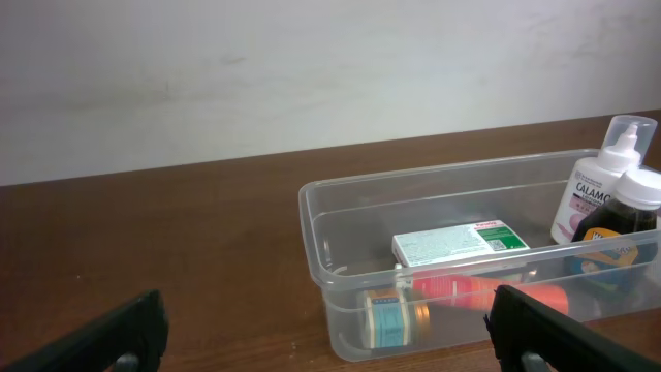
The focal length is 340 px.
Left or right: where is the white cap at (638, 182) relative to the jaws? right
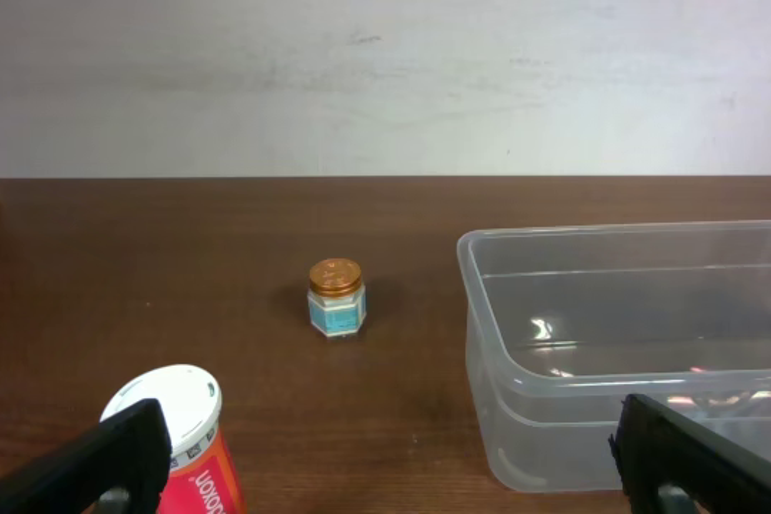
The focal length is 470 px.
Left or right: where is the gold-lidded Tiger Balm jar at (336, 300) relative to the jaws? left
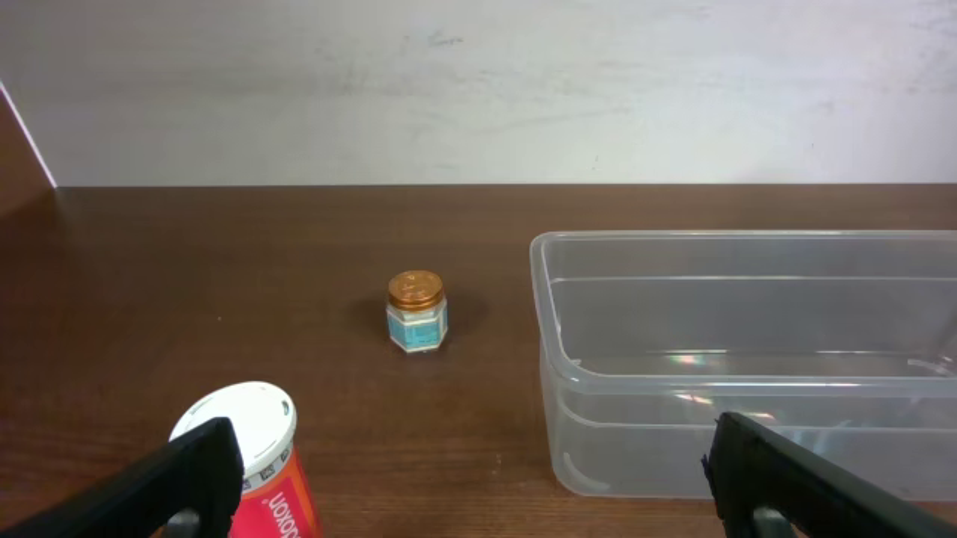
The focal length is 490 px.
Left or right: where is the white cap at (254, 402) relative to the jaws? left
